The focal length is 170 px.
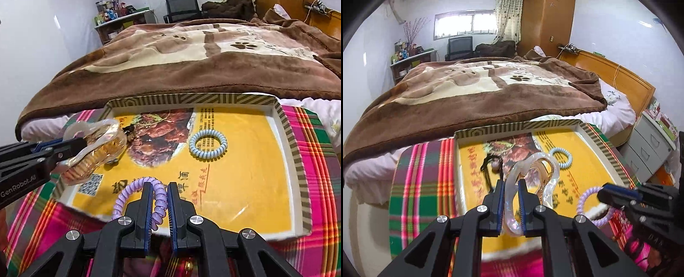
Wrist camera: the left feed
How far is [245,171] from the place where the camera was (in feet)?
0.670

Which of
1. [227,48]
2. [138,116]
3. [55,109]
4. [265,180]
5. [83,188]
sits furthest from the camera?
[227,48]

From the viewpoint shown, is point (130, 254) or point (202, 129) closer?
point (130, 254)

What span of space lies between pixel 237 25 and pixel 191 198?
1.578 meters

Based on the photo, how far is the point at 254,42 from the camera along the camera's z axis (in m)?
0.726

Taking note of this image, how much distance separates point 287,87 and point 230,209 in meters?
0.457

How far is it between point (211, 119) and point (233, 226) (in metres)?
0.177

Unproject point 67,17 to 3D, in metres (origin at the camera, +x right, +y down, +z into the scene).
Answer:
(-1.123, -1.391, 1.265)

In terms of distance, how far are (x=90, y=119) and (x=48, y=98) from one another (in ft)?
1.143

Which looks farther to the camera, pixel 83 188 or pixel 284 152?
pixel 83 188

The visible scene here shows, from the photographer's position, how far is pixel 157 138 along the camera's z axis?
0.273 meters

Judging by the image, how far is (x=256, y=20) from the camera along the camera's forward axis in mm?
1226

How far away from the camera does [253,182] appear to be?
0.190 m

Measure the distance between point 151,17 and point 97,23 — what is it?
744 mm

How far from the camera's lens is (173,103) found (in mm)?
312

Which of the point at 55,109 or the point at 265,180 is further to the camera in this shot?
the point at 55,109

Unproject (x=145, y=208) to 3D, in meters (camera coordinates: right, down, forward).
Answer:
(-0.013, 0.038, 0.084)

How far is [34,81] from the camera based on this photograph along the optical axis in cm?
105.5

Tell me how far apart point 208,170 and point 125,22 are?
95.65 inches

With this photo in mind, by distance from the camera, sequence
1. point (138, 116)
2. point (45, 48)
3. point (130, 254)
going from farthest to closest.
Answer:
point (45, 48) → point (138, 116) → point (130, 254)

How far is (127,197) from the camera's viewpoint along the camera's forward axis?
13.6cm

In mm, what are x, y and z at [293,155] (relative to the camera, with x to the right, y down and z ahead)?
(166, 20, 183)

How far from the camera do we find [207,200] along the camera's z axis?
0.187m
